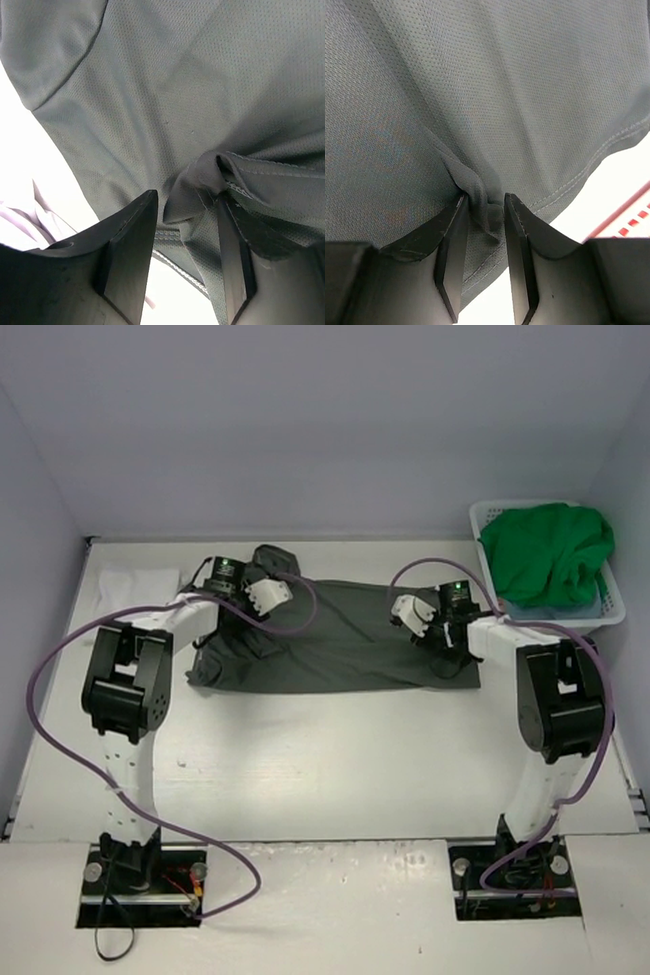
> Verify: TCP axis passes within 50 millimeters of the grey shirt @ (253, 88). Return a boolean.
false
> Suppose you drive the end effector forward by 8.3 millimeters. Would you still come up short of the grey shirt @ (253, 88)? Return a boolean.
true
